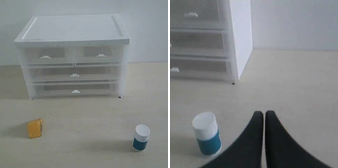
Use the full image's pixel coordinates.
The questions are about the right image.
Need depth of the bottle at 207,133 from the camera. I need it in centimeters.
Close to 27 centimeters.
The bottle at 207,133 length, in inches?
3 inches end to end.
